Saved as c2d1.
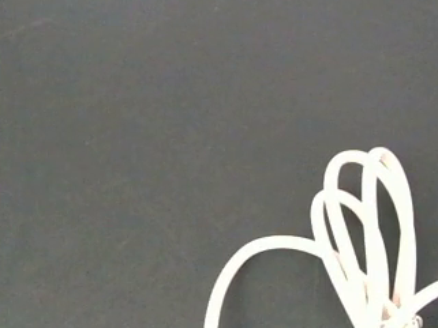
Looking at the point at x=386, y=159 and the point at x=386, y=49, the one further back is the point at x=386, y=49.
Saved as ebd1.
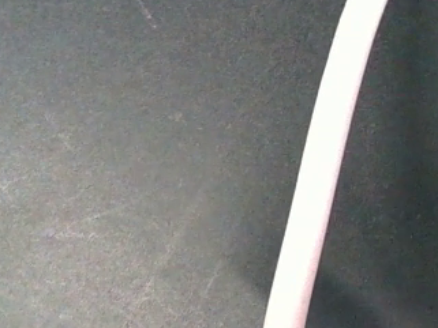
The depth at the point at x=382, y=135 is 4.5 inches.
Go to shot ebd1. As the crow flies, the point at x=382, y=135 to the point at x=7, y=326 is 4.3 inches.
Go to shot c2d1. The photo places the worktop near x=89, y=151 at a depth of 15.0 inches.
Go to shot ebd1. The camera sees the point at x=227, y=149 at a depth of 4.9 inches.
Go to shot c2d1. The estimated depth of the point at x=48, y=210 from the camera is 14.3 inches.
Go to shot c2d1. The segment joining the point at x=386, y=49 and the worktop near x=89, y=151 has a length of 8.5 inches.
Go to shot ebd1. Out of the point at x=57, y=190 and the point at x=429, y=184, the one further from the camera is the point at x=57, y=190.
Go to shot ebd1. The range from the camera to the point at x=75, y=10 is 5.2 inches.
